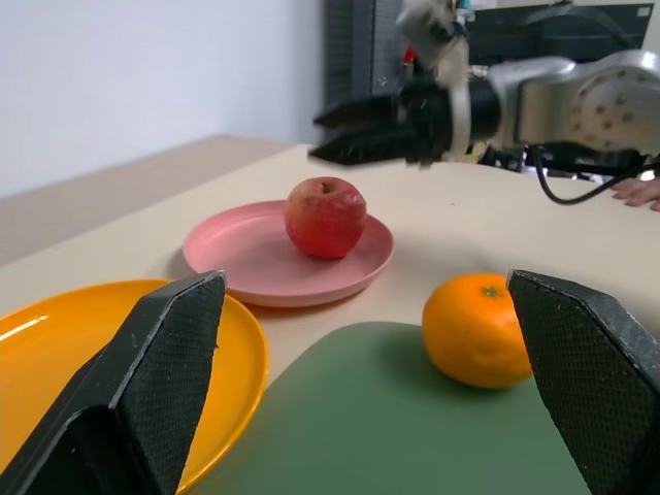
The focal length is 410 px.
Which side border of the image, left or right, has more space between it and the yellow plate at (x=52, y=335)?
Right.

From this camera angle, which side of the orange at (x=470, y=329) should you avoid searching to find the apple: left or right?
Right.

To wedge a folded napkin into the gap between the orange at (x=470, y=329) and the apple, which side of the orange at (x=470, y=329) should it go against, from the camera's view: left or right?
Left.

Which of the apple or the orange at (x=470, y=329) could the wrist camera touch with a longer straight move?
The apple.

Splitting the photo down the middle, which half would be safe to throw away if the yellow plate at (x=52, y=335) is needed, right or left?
Right.

